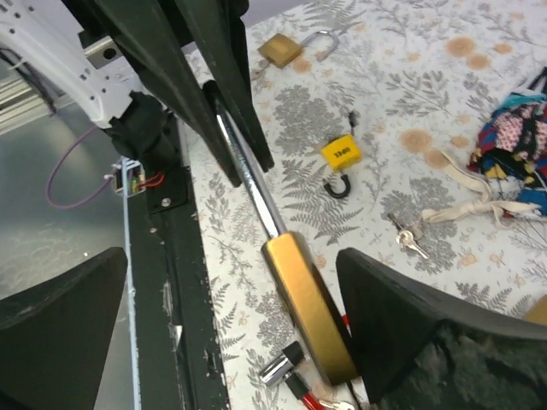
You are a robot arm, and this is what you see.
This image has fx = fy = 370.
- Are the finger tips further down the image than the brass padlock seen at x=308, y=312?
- no
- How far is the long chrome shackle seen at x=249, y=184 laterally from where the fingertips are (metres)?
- right 0.006 m
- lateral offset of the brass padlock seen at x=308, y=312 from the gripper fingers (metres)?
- right 0.022 m
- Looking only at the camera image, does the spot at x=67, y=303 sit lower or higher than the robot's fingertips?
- lower
